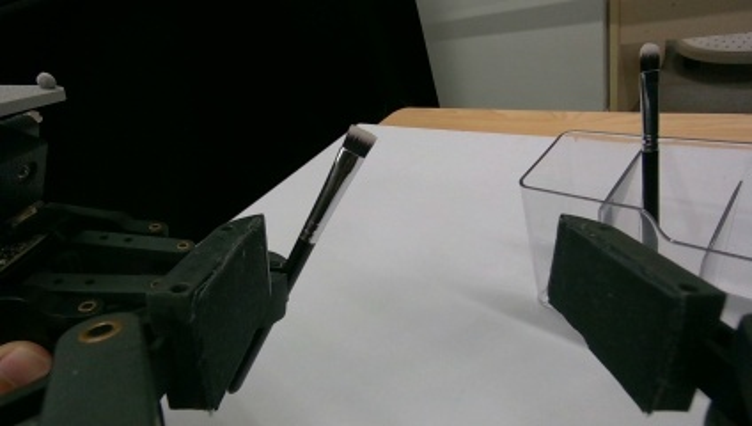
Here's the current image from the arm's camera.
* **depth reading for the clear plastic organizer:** 20.8 cm
